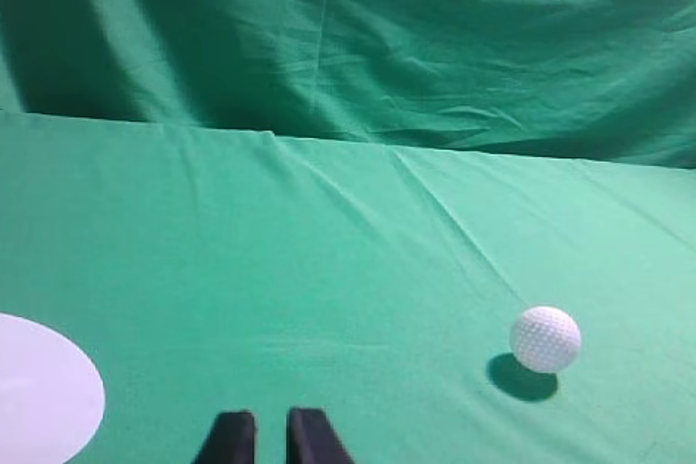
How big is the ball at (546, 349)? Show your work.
Actual size ≈ 4.0 cm
Opposite edges: (546, 306), (546, 373)
Size in the image = 373 - 306 = 67 px
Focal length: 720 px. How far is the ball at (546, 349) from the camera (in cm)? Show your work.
Distance = focal length * actual size / size in the image = 720 * 4.0 / 67 = 43.0 cm
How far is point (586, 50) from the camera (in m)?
0.777
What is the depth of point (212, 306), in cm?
44.8
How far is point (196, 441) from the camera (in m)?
0.347
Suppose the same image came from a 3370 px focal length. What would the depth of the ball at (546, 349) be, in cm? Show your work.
Distance = focal length * actual size / size in the image = 3370 * 4.0 / 67 = 201.2 cm
